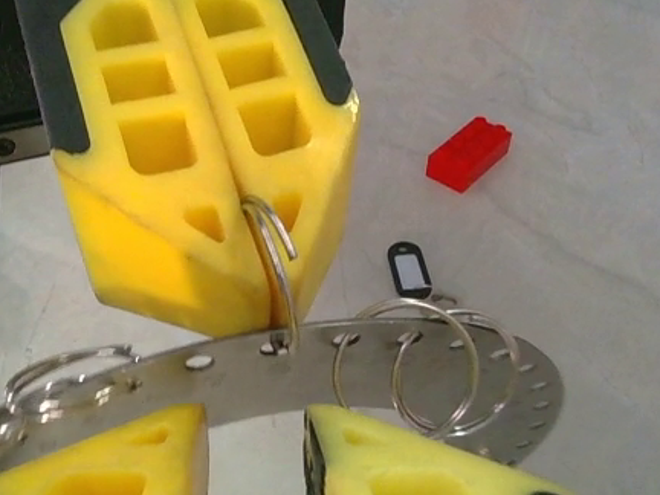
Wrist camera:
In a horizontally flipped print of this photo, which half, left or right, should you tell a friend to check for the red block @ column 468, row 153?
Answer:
left
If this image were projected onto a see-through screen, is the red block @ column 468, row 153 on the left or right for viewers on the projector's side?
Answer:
right
